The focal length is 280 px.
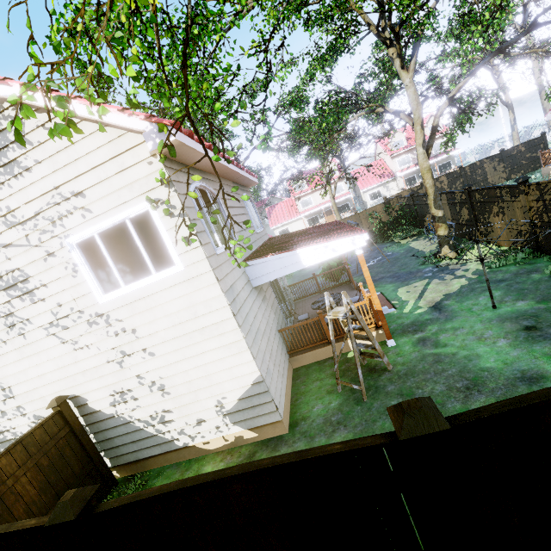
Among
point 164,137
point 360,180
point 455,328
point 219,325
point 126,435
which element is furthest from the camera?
point 360,180

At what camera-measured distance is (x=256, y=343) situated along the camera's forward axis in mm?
6066

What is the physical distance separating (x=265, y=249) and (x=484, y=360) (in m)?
6.14

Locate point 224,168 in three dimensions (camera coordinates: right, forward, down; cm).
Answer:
(-140, 753, -293)

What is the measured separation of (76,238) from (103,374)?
2.97 meters

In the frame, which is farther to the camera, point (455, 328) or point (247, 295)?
point (455, 328)

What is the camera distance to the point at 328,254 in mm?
6961

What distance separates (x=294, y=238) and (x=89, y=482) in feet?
27.7

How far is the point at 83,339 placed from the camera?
5.88m

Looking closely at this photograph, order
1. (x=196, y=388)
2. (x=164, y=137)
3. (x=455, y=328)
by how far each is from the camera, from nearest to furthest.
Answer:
(x=164, y=137), (x=196, y=388), (x=455, y=328)

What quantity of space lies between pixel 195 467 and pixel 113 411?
2.23 meters

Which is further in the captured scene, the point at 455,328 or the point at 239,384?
the point at 455,328

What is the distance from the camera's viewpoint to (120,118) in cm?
447

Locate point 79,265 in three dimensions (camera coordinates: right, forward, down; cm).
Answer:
(-389, 547, -20)

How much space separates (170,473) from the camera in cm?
620

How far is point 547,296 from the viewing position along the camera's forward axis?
6.81 meters

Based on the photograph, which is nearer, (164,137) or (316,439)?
(164,137)

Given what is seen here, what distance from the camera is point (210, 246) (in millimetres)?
5527

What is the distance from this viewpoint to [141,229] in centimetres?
832

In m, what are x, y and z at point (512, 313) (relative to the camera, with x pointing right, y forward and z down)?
(5.78, 6.71, 0.93)

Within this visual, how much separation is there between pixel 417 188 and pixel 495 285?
17.2m

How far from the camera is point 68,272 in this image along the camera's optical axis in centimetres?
553

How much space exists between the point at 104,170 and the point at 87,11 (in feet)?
13.1
